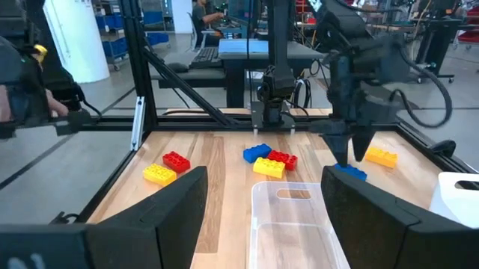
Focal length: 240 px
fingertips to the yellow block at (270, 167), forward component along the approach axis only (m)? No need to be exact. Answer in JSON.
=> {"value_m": 0.37}
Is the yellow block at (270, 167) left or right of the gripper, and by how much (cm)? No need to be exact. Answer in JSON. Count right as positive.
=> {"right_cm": 5}
